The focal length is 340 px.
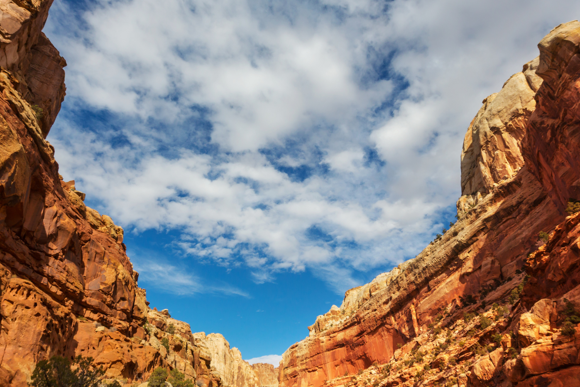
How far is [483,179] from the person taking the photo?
50.5 m

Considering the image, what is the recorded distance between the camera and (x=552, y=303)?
18.2 meters

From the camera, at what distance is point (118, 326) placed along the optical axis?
25.8 metres

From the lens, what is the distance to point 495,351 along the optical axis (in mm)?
21508

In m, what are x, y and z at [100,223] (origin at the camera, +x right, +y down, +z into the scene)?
(-17.87, 2.74, 31.38)

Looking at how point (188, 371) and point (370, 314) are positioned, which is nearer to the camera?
point (188, 371)

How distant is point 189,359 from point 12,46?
33104mm

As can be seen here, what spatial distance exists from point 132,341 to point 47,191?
41.5 feet

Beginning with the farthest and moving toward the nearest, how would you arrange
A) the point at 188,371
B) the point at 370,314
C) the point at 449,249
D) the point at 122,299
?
the point at 370,314, the point at 449,249, the point at 188,371, the point at 122,299

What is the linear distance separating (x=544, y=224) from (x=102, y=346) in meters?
37.8

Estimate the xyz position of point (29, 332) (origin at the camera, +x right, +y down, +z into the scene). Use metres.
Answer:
(-12.36, 6.55, 15.94)

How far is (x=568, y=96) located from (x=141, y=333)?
3874cm

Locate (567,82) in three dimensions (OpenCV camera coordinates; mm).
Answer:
(20651, -8395, 26131)

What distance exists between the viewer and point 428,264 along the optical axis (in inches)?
1841

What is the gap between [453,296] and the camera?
41264 millimetres

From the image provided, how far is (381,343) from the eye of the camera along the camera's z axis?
50791 millimetres

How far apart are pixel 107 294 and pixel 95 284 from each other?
50.0 inches

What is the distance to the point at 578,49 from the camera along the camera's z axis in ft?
82.8

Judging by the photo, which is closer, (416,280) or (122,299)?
(122,299)

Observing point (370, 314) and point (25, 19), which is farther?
point (370, 314)

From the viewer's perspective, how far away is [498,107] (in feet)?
162

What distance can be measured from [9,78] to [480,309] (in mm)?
42431

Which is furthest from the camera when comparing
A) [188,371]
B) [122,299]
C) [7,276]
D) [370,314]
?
[370,314]
